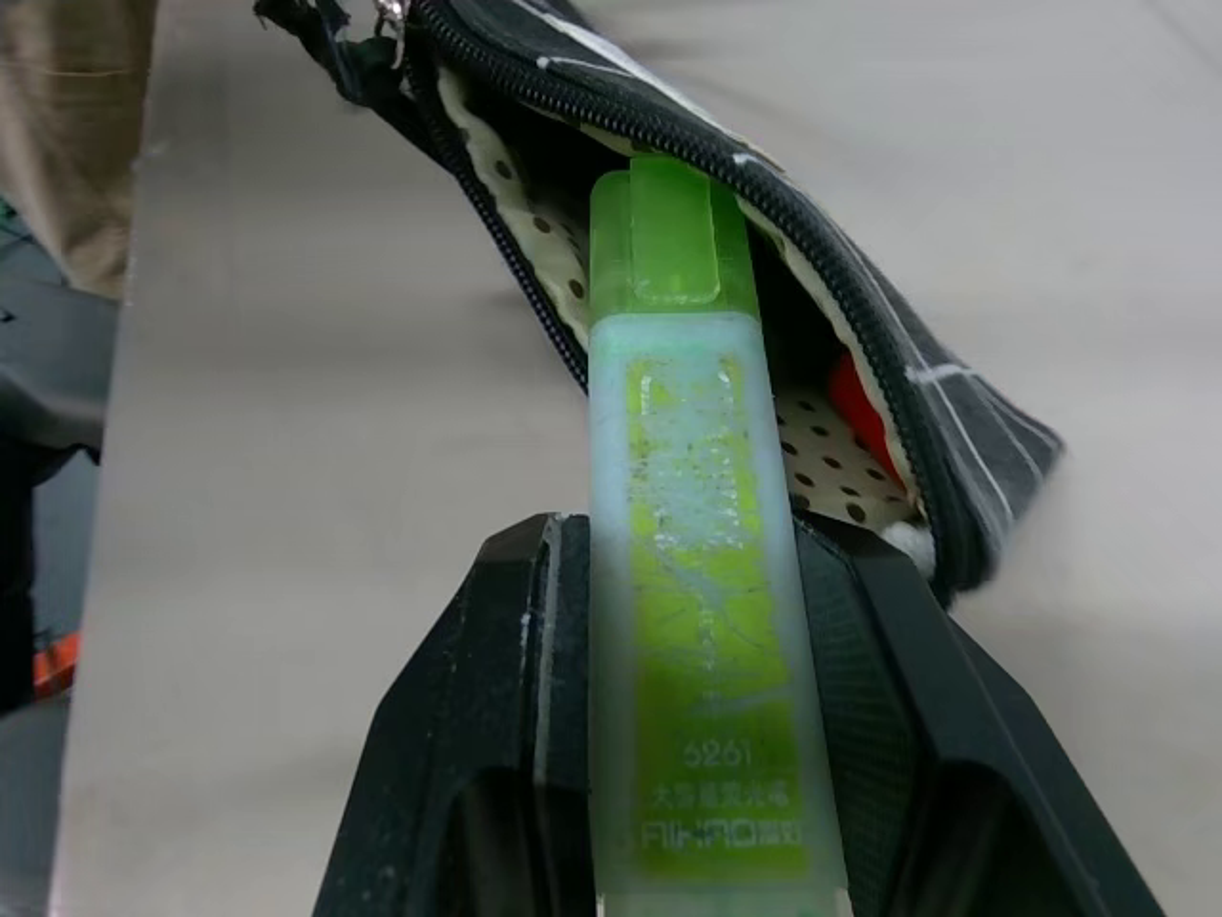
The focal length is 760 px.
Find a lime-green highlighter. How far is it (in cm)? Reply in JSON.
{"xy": [705, 497], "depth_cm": 8.6}
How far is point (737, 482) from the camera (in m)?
0.087
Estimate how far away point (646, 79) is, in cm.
12.1
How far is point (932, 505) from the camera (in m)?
0.102
